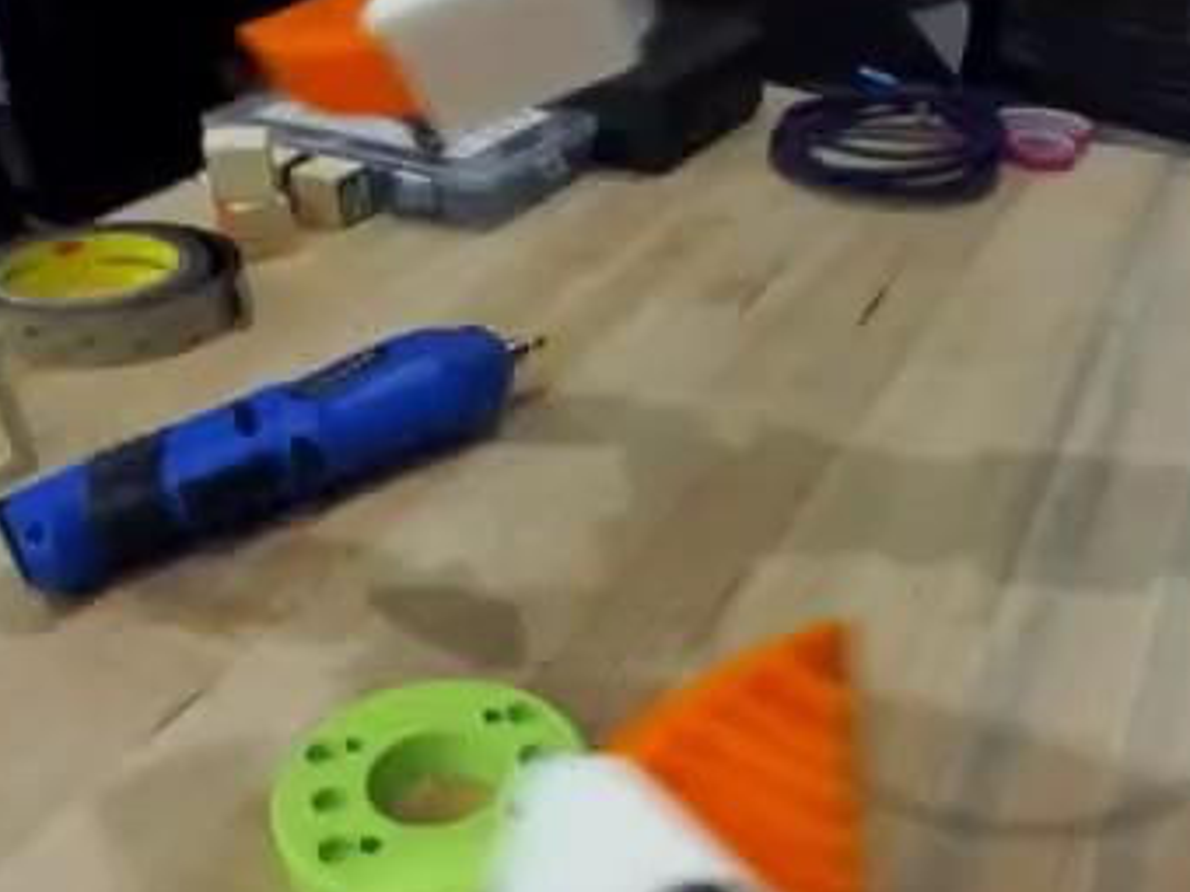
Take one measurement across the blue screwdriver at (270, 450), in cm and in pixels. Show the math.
Real span ~ 4.5 cm
Edges: (248, 394), (293, 508)
Span in the image = sqrt((293 - 248)**2 + (508 - 394)**2) = 123 px
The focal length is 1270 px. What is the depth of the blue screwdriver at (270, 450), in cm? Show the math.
Depth = focal length * real span / span in the image = 1270 * 4.5 / 123 = 46.5 cm
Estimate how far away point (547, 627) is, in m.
0.447
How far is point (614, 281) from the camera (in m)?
0.675
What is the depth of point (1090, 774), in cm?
40.4
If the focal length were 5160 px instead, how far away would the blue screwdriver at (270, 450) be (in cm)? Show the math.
Depth = focal length * real span / span in the image = 5160 * 4.5 / 123 = 188.8 cm
